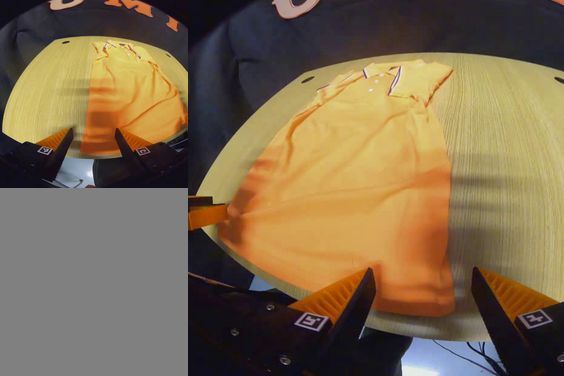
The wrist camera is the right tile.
The real-world distance between the spot at 411,303 and the table at 563,180 is approximately 21.9 cm.
As far as I can tell, the table at 563,180 is 14.4 cm from the camera.
Seen from the camera, the spot at 326,264 lies at a depth of 17.0 cm.
The estimated depth of the spot at 509,119 from the camera is 21.7 cm.
The spot at 347,77 lies at roughly 42.1 cm from the camera.
The camera is separated from the spot at 372,249 by 16.7 cm.
In camera coordinates, the spot at 411,303 has a depth of 13.2 cm.
